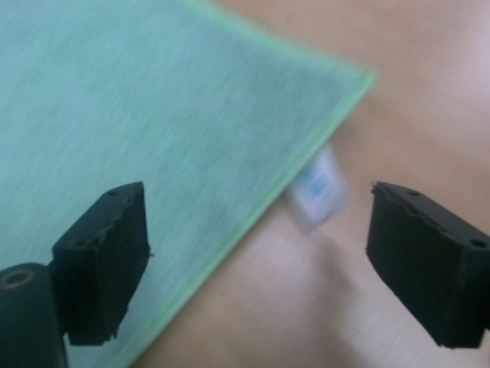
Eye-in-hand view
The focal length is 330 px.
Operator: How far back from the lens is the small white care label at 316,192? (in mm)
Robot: 134 mm
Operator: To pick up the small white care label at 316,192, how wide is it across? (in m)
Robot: 0.024 m
